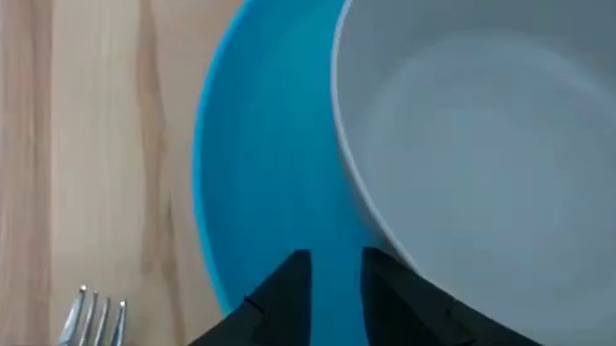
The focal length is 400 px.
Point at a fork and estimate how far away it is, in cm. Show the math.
Position in the image: (76, 335)
Edge pixels: (69, 314), (123, 335)
Size in pixels = √((123 - 69)² + (335 - 314)²) = 58 px
Actual size ≈ 2.1 cm
Depth = focal length · actual size / size in pixels = 400 · 2.1 / 58 = 14.5 cm
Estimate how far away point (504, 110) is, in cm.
16.4
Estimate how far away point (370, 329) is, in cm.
9.3
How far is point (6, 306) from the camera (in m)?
0.140
